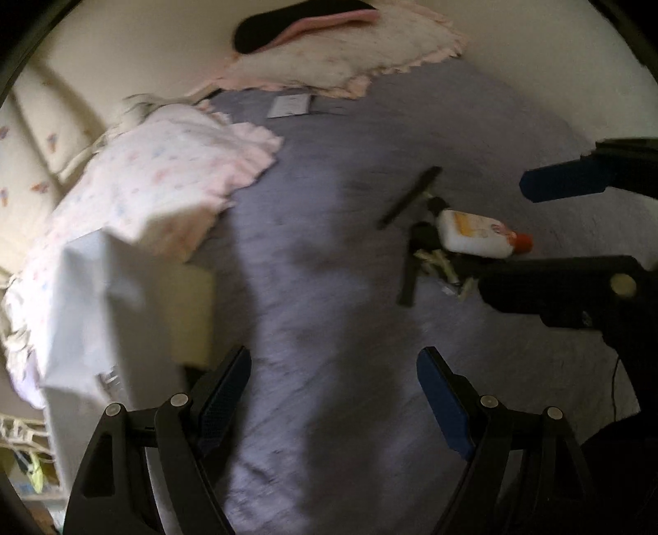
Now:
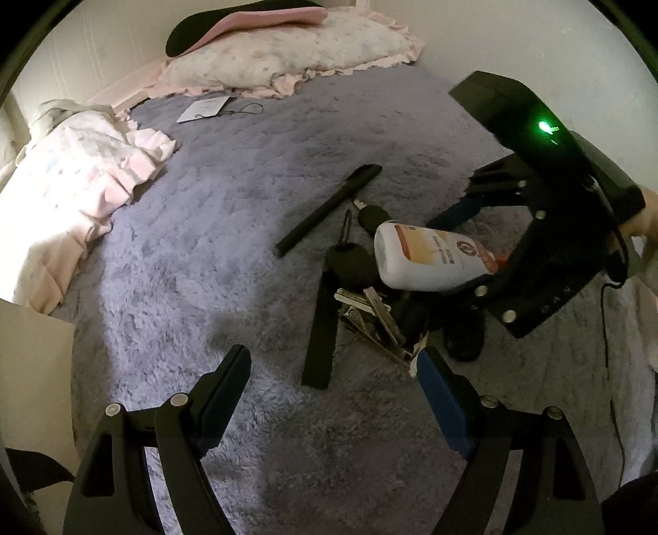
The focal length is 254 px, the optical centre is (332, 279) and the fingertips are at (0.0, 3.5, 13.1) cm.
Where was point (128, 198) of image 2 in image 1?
[252, 182]
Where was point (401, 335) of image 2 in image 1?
[457, 279]
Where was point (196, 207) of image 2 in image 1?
[317, 192]
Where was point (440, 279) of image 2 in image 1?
[479, 247]
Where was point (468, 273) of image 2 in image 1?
[496, 245]
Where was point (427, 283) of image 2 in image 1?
[471, 249]
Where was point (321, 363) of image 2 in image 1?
[409, 293]
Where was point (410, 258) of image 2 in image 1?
[460, 233]
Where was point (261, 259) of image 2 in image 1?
[368, 230]
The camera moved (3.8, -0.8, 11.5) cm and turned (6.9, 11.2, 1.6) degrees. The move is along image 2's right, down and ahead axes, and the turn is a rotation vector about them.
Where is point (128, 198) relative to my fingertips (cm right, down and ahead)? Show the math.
Same point in image 1: (252, 182)
Lens distortion: too large to triangulate
Estimated depth ≈ 19.1 cm
Right of the camera ≈ -21.4 cm
Down from the camera ≈ -8.4 cm
From the fingertips = (right, down, depth) − fingertips = (-21.4, -8.4, 19.1) − (0.0, 3.5, 13.1) = (-21.4, -11.9, 6.0) cm
Between the fingers? no
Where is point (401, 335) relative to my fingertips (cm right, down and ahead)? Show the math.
Same point in image 1: (457, 279)
Lens distortion: too large to triangulate
Estimated depth ≈ 15.2 cm
Right of the camera ≈ 4.3 cm
Down from the camera ≈ 3.5 cm
From the fingertips = (right, down, depth) − fingertips = (4.3, 3.5, 15.2) − (0.0, 3.5, 13.1) = (4.3, 0.0, 2.1) cm
Between the fingers? no
